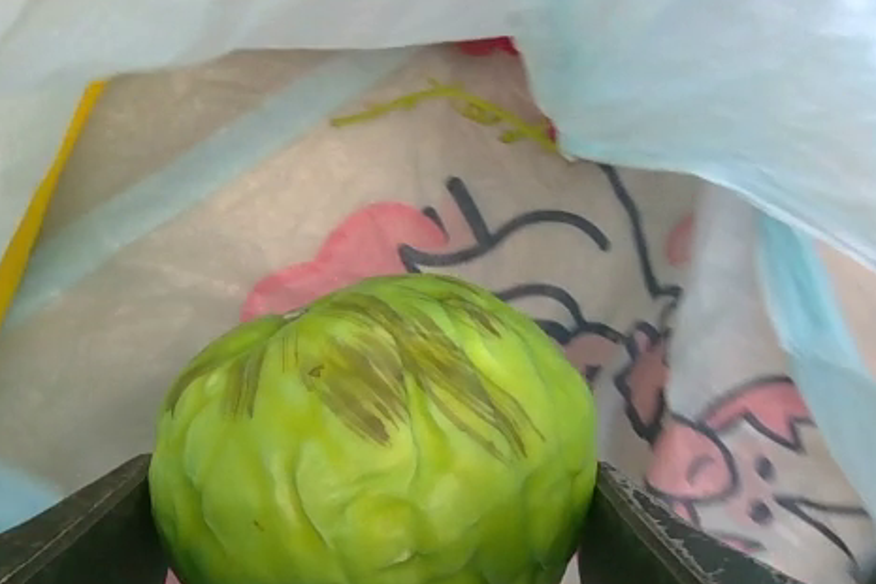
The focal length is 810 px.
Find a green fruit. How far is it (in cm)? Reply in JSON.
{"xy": [373, 460], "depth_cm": 10.6}
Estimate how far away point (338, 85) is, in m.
0.225
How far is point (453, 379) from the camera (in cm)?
11.5
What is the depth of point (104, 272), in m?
0.211
